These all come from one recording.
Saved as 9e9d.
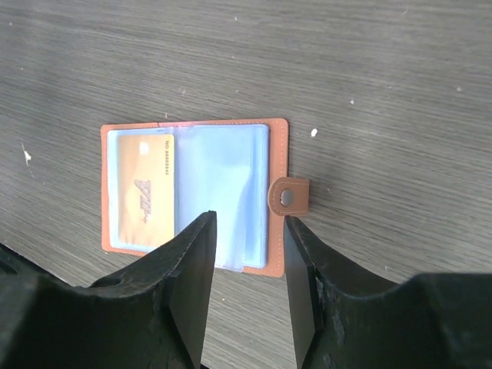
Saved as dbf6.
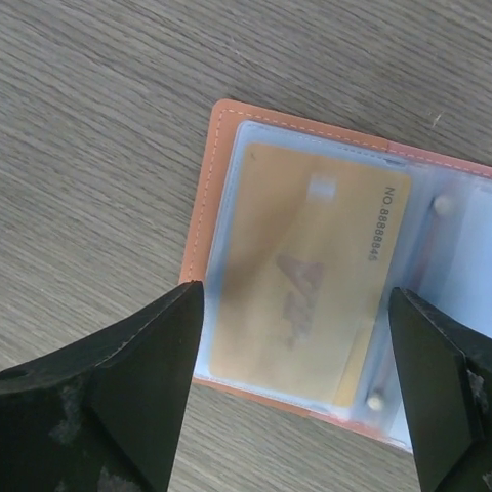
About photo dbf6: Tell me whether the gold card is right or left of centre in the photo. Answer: Right
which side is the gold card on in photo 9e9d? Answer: Left
